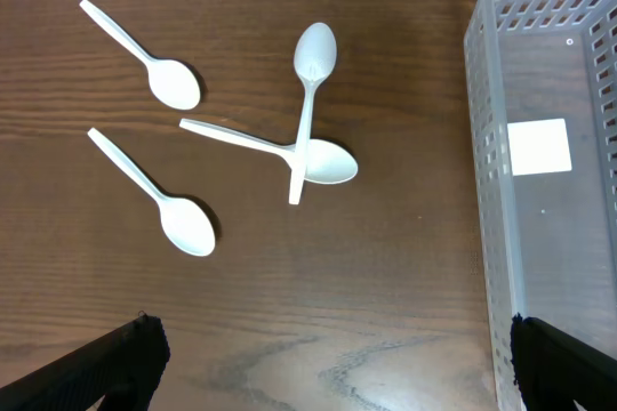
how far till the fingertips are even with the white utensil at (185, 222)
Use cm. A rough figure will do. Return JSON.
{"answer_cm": 21}
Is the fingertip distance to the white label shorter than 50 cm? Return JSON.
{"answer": true}
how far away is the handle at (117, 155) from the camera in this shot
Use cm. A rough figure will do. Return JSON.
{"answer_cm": 34}
